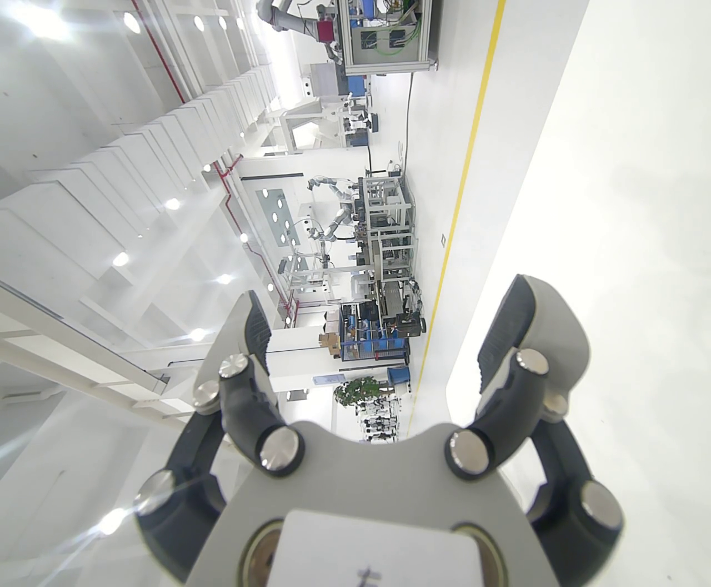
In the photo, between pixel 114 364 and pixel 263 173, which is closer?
pixel 114 364

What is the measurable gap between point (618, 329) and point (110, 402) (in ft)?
19.92

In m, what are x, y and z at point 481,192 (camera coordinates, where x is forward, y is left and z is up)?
(1.936, -0.819, 0.645)

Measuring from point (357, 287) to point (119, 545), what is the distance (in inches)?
199.78

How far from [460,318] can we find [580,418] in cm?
240.5

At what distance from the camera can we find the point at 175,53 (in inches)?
158.25

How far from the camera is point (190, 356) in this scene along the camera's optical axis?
4986 millimetres

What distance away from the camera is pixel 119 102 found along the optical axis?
3495 mm

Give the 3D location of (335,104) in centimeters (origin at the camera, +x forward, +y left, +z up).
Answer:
(535.9, 90.8, 369.1)

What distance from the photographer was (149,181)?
3387 millimetres

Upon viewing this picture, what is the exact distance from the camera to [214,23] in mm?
4859

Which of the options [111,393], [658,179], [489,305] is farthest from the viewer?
[111,393]

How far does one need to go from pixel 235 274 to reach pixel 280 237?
4.955 ft

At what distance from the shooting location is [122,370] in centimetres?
370.4

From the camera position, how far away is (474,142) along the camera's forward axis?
199.7 cm

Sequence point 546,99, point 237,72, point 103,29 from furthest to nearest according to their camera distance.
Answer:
point 237,72 → point 103,29 → point 546,99

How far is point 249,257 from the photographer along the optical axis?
6.26m

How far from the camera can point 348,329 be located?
227.21 inches

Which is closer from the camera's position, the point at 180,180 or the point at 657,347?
the point at 657,347

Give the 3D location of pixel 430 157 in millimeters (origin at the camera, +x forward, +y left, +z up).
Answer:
(3129, -675, 1480)

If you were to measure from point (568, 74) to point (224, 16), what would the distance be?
7.72 metres

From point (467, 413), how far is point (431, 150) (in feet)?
10.05

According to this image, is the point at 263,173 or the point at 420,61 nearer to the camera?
the point at 420,61
